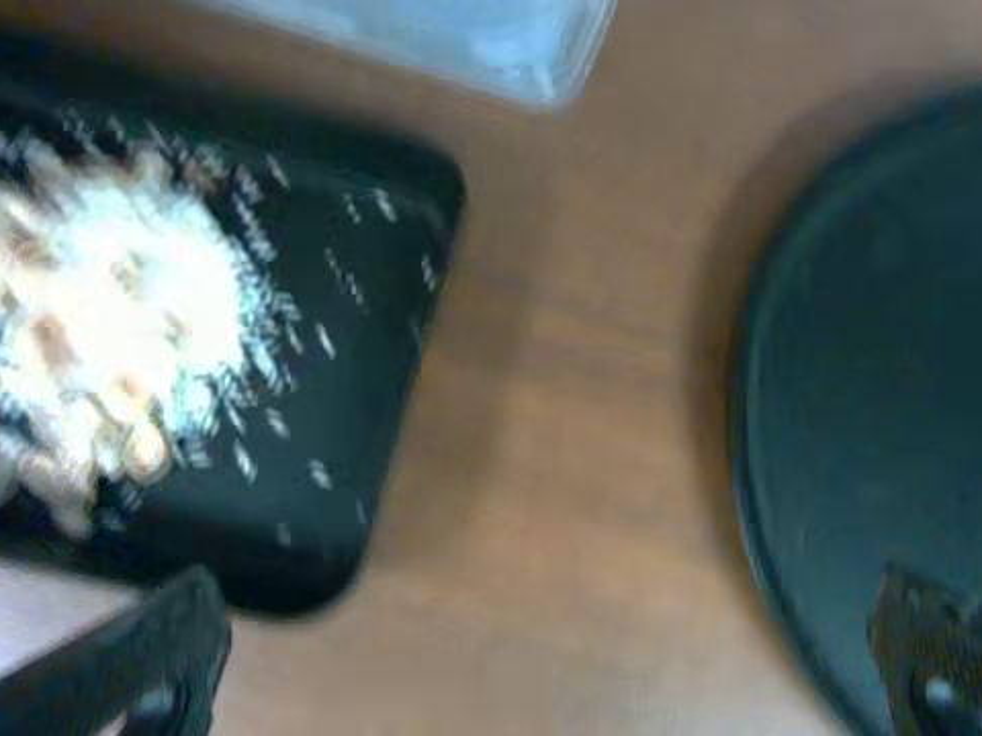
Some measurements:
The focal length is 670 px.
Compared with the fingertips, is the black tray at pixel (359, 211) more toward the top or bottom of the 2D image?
The black tray at pixel (359, 211) is nearer the top of the 2D image than the fingertips.

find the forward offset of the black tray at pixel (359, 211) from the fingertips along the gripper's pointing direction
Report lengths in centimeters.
Looks like 22.2 centimeters.

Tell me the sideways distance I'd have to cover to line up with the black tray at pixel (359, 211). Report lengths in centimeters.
Should be 8.6 centimeters left.

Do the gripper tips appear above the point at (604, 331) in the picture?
No.

